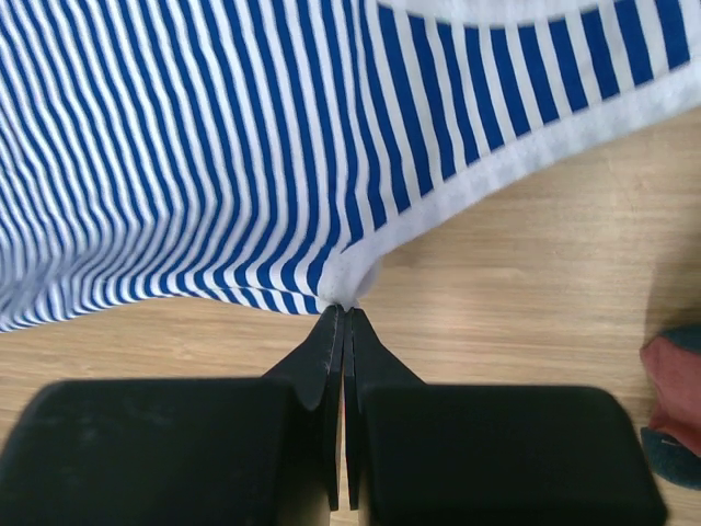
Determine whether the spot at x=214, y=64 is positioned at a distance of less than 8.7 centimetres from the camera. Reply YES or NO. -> NO
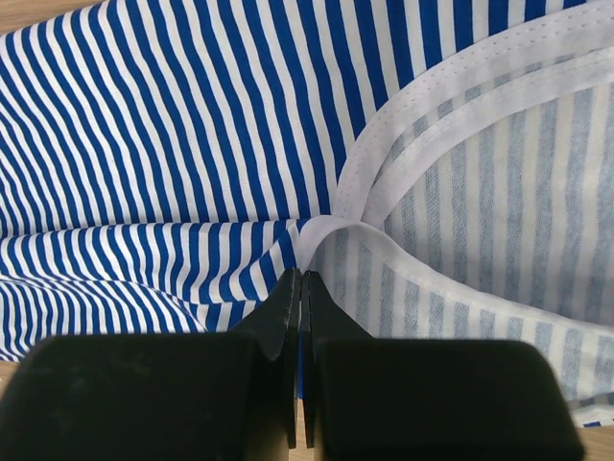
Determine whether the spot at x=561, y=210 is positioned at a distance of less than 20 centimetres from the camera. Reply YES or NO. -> YES
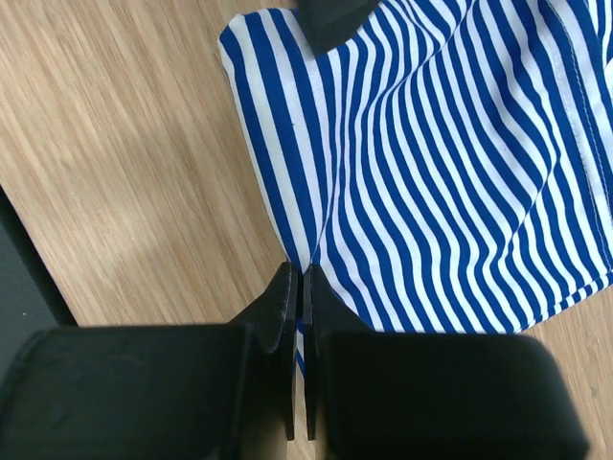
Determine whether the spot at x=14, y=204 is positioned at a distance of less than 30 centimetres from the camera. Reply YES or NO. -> YES
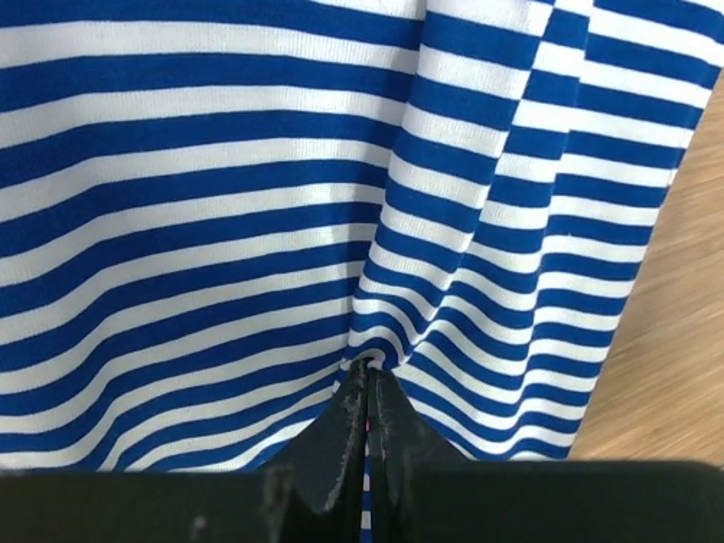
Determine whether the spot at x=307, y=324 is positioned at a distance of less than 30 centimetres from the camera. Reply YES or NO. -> YES
